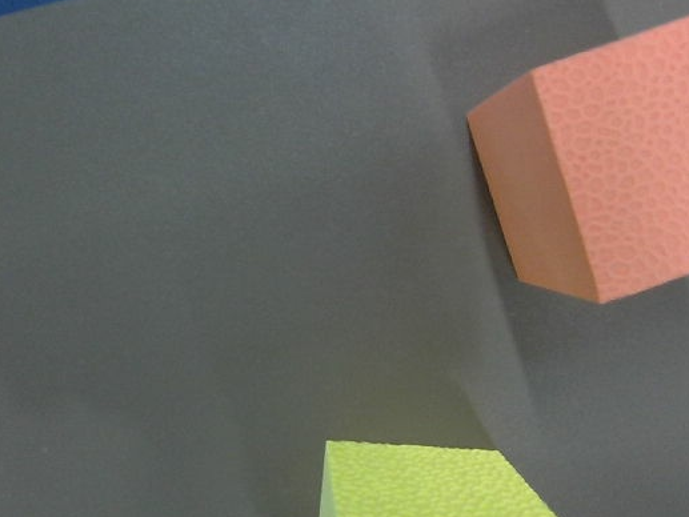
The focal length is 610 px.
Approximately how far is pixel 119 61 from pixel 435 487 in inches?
6.54

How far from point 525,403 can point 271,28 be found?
15.5cm

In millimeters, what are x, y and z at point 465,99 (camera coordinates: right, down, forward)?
(41, -54, 209)

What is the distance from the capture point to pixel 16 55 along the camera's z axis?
19.7 cm

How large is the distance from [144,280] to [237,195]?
1.66 inches

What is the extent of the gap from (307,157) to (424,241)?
0.05 meters

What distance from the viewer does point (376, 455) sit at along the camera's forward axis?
0.20m

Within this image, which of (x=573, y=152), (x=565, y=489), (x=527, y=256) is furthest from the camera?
(x=565, y=489)

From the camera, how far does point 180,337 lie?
8.11 inches

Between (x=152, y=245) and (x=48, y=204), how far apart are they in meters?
0.04

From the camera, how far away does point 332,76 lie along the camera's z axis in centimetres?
20.5

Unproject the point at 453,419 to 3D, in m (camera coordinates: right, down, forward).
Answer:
(0.038, 0.056, 0.215)

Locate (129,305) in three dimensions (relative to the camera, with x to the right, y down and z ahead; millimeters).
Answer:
(-72, 16, 204)

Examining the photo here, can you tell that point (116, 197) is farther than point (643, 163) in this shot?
Yes

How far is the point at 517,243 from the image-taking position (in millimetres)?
200

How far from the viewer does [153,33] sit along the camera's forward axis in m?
0.20

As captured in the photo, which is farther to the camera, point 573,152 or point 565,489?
point 565,489

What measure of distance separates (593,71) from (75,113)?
0.514 ft

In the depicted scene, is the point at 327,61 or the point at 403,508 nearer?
the point at 403,508

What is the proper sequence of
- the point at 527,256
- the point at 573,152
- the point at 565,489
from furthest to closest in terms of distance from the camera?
the point at 565,489
the point at 527,256
the point at 573,152

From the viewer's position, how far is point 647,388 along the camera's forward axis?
220 mm

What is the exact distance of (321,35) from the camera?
20.4 centimetres

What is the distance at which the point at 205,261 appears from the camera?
20.5cm
